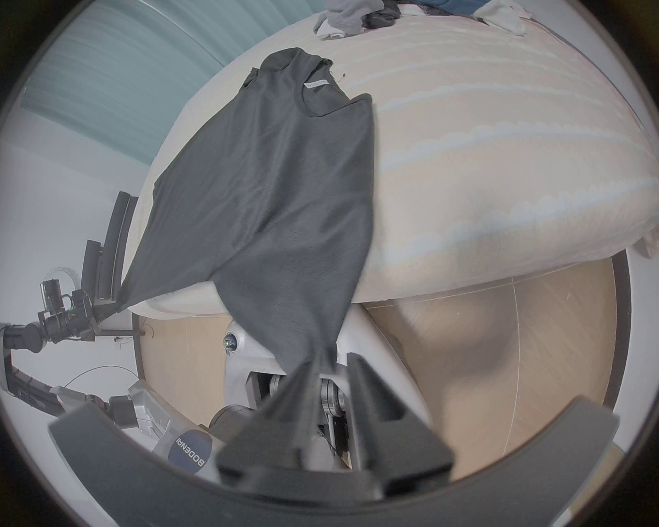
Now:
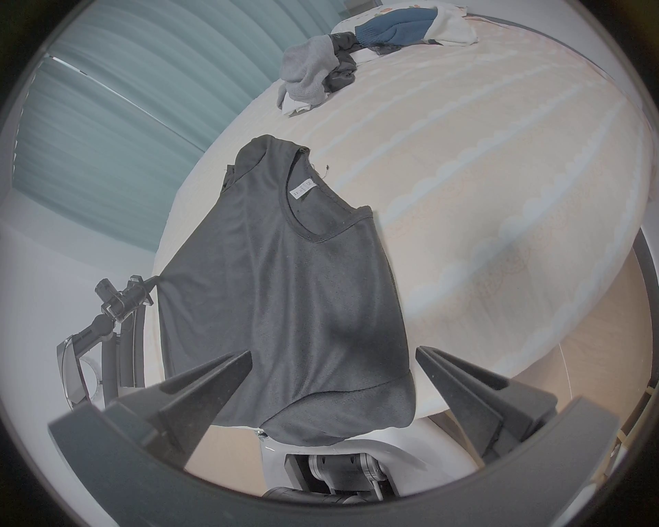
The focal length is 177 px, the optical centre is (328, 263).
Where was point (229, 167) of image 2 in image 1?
[253, 69]
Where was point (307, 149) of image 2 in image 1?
[330, 62]
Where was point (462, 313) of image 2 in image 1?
[426, 173]
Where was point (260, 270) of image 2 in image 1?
[260, 140]
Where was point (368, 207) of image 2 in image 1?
[368, 94]
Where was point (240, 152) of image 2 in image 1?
[268, 57]
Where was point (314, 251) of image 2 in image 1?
[313, 123]
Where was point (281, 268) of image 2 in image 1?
[280, 136]
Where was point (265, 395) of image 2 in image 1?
[232, 239]
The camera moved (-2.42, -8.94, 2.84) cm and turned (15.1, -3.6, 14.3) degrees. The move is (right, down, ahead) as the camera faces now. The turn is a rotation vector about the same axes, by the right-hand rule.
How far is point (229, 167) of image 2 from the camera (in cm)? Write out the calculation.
Same point in image 1: (253, 69)
Lens distortion: too large to triangulate
Depth by eye ≈ 37.1 cm
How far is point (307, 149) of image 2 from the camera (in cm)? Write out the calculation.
Same point in image 1: (330, 62)
Lens distortion: too large to triangulate
Depth by eye ≈ 24.3 cm
